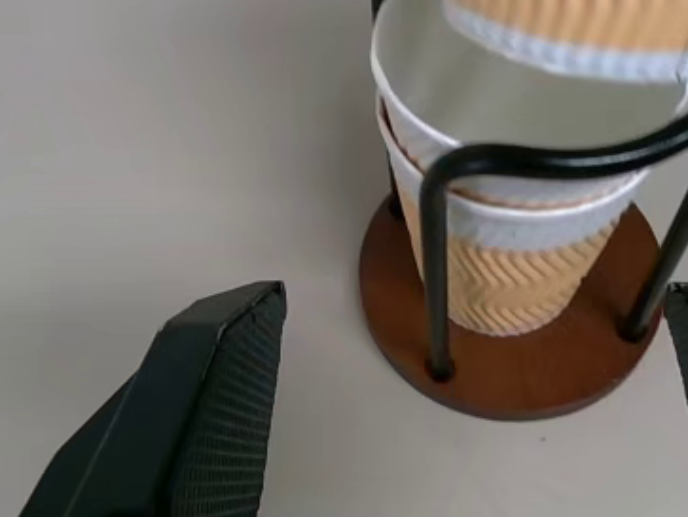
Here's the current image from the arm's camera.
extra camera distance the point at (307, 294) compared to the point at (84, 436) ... 18 centimetres.
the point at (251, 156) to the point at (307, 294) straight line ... 6 centimetres.
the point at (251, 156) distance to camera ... 28 centimetres.
